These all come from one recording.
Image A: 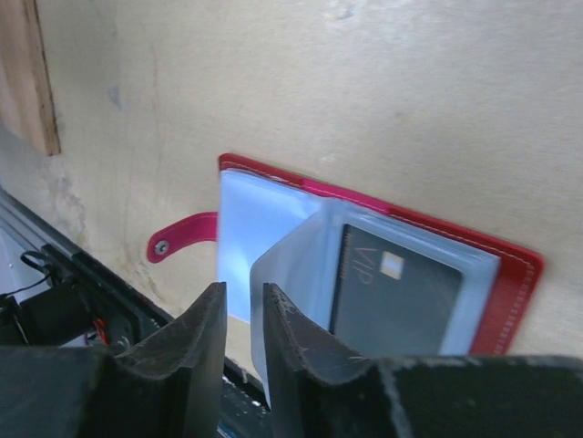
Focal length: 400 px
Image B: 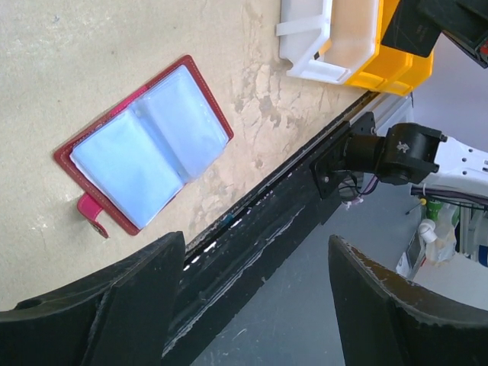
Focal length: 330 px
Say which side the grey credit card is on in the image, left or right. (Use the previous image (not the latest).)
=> Right.
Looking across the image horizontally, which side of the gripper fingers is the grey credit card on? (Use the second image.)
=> Right.
